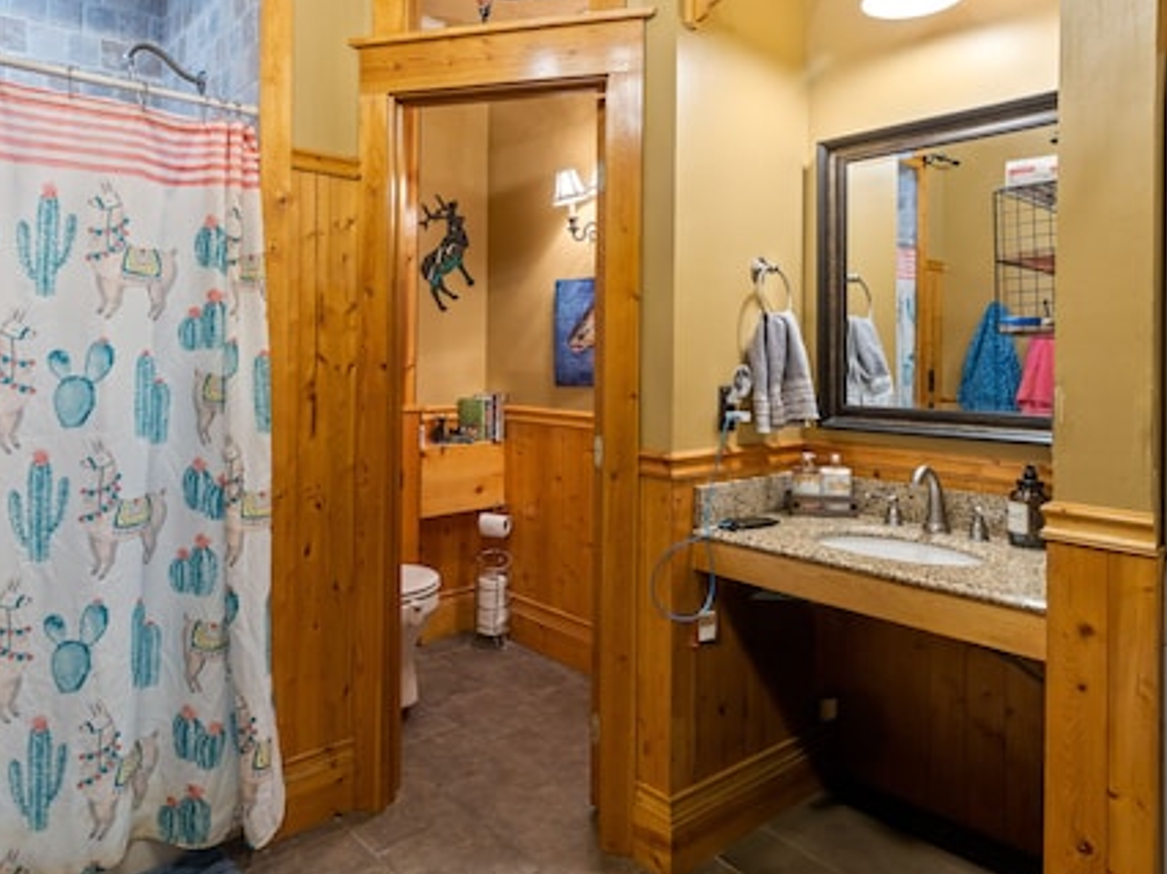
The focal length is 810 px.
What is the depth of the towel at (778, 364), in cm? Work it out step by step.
Edge pixels: (764, 310), (784, 427)
Physical size ≈ 34.2 cm
Size in the image = √((784 - 764)² + (427 - 310)²) = 119 px
Distance from the camera = focal length · physical size / size in the image = 810 · 34.2 / 119 = 232.8 cm
